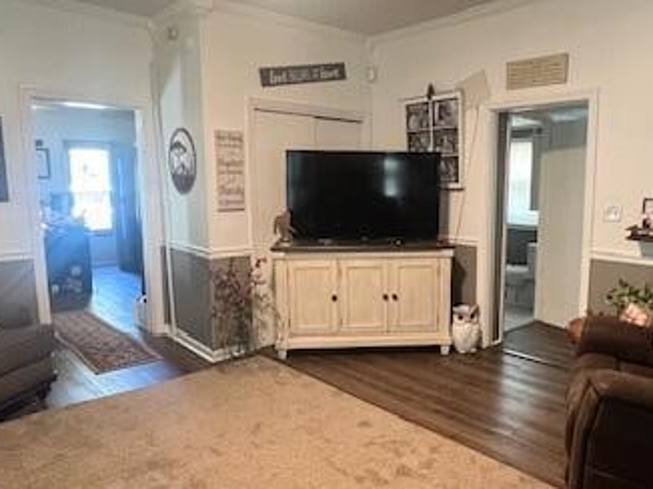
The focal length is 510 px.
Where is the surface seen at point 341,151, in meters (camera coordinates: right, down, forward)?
(0.17, -0.78, 4.34)

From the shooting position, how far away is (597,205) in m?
3.29

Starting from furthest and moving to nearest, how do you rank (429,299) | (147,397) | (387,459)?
(429,299), (147,397), (387,459)

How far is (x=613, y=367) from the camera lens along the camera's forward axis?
2324mm

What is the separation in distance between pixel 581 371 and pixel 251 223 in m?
2.84

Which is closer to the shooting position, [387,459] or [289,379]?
[387,459]

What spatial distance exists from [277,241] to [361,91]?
1683 millimetres

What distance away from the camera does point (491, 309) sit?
13.6ft

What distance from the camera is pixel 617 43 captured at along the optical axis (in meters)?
3.12

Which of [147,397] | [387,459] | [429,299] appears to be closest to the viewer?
[387,459]

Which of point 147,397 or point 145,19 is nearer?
point 147,397

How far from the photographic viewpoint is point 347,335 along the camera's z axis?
4122 millimetres

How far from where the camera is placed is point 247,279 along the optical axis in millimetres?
4284

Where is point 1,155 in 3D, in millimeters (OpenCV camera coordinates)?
(-2323, -641, 4063)

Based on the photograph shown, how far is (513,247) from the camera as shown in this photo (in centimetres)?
601

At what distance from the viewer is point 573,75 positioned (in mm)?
3363

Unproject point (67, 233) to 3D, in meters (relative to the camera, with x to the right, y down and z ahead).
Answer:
(-2.98, -0.11, 6.43)

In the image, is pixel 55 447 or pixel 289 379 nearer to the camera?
pixel 55 447

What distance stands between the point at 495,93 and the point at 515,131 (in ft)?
6.07

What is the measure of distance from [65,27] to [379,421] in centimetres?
379

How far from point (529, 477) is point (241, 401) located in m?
1.81

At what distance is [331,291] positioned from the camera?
13.4 ft

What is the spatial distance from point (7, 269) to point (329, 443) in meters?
2.91
